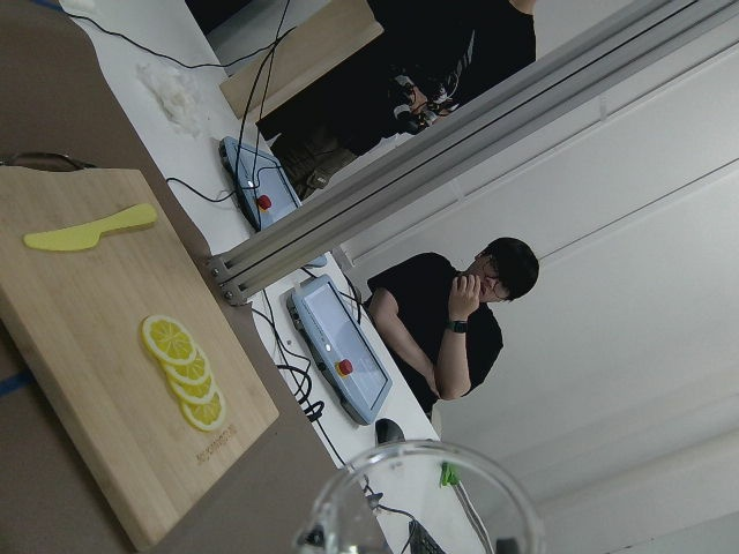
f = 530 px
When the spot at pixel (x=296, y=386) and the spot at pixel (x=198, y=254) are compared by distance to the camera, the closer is the spot at pixel (x=198, y=254).
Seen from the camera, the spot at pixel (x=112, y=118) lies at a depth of 64.5cm.
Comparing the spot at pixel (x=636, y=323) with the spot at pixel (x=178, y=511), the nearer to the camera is the spot at pixel (x=178, y=511).
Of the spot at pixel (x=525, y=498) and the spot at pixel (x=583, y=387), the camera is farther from the spot at pixel (x=583, y=387).
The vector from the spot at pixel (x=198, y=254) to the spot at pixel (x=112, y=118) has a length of 19.4cm.
